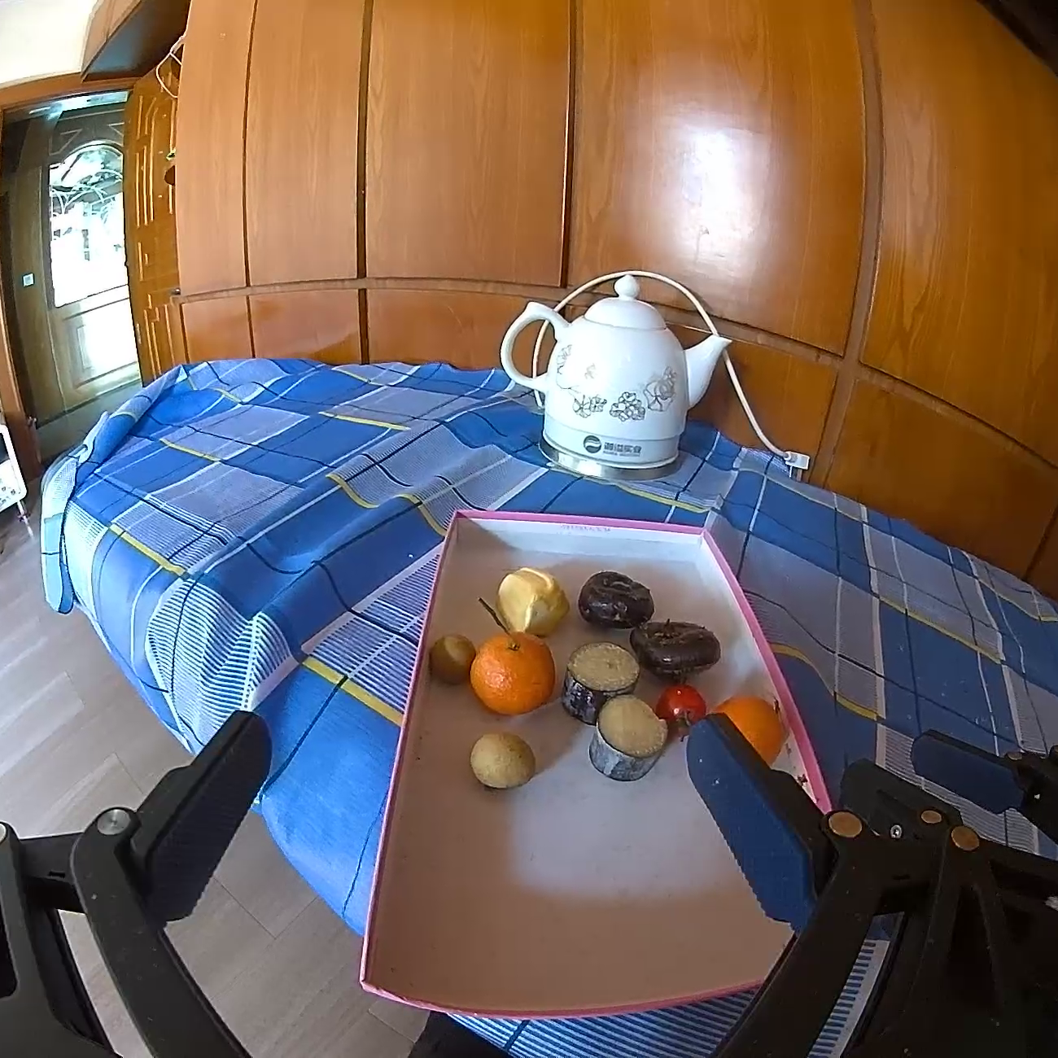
Along the image's vertical axis, the white kettle at x=619, y=383 is displaced from the orange at x=511, y=674 in this direction: up.
In this shot, the vertical image direction of the shallow pink-rimmed tray at x=570, y=894 with respect to the orange at x=511, y=674 is down.
the depth move for the orange at x=511, y=674 to reach the white kettle at x=619, y=383, relative to the camera, is farther
the shallow pink-rimmed tray at x=570, y=894 is the destination; in depth from the camera, the white kettle at x=619, y=383 goes closer
